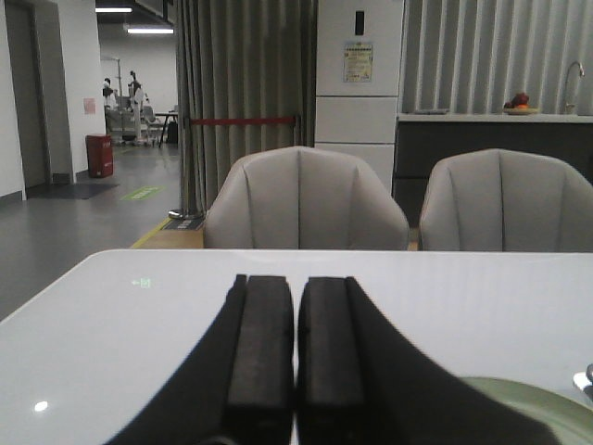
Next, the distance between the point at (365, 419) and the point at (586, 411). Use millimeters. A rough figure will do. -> 414
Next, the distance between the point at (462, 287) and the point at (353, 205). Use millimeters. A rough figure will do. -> 445
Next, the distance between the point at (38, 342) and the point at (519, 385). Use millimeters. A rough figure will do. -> 525
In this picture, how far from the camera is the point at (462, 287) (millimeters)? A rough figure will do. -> 710
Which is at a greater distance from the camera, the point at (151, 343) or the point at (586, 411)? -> point at (151, 343)
